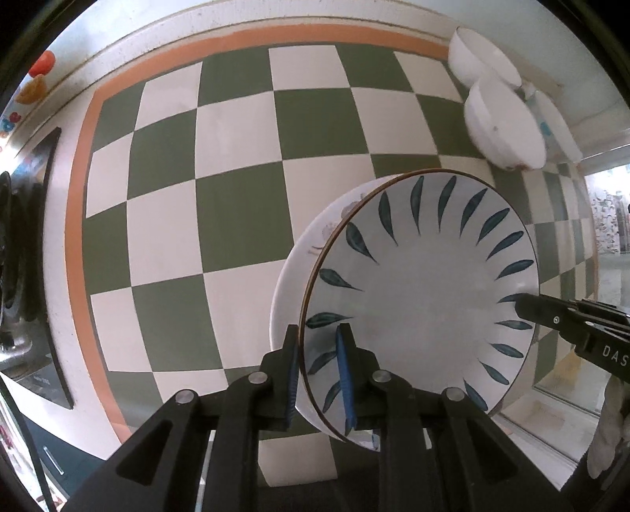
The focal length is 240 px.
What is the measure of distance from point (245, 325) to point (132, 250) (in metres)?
0.142

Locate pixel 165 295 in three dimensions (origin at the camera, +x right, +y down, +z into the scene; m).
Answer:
(-0.145, 0.028, 0.197)

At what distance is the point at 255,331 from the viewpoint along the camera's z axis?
0.204 m

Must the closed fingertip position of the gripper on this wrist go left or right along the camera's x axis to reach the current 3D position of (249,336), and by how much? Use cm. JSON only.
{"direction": "left", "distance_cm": 6.1}

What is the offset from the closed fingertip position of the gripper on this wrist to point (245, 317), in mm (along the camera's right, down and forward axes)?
(-64, 10, 73)

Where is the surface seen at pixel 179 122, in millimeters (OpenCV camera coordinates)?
(-150, -156, 197)

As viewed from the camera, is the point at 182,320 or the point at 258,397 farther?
the point at 182,320

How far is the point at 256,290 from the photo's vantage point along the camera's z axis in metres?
0.204

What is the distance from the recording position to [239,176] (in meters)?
0.202

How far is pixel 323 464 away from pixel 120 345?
25.3cm

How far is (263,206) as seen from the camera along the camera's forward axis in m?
0.204

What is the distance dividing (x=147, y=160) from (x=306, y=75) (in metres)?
0.196

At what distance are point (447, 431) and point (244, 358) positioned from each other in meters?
0.186

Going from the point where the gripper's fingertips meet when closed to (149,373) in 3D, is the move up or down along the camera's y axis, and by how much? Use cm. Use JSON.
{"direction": "down", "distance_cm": 7.7}

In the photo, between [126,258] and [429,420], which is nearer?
[429,420]

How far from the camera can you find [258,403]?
0.069 meters

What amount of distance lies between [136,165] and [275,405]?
0.886ft

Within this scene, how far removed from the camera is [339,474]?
202mm

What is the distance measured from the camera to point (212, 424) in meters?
0.065

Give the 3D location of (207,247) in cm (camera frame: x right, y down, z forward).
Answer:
(-9.9, -1.7, 20.2)

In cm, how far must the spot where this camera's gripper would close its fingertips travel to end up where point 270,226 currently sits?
10.9

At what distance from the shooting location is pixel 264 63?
0.204m

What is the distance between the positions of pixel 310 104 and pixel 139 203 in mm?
201

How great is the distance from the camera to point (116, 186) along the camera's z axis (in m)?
0.189
